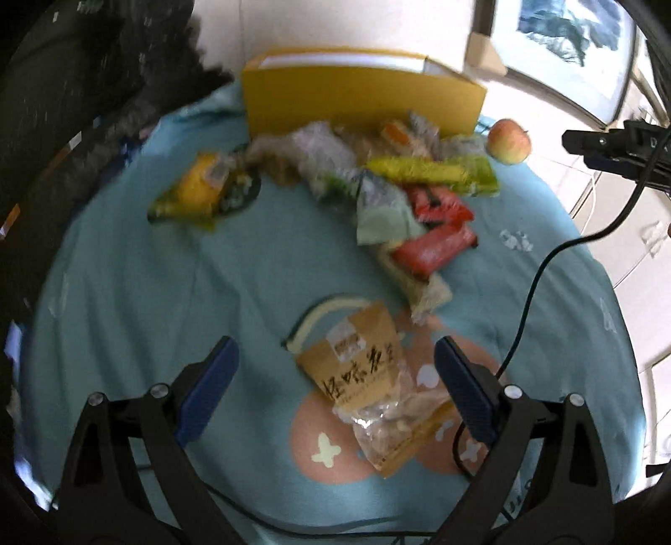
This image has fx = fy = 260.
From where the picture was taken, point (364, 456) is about 12.1 centimeters away.
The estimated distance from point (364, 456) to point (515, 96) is 77.6 centimeters.
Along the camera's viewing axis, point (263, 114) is 27.9 centimeters out.
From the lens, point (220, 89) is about 33.9 centimeters away.
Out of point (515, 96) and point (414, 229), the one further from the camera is point (515, 96).
